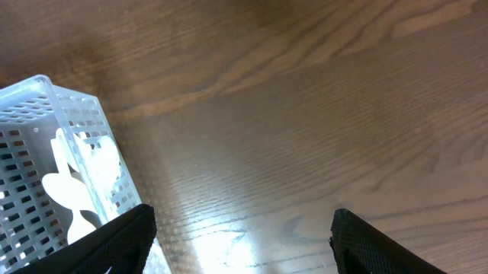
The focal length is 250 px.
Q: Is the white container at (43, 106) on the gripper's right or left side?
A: Left.
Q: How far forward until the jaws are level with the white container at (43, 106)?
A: Approximately 19.3 cm.
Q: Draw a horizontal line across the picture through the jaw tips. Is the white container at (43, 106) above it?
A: Yes.
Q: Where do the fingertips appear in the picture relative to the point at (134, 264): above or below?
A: Above.
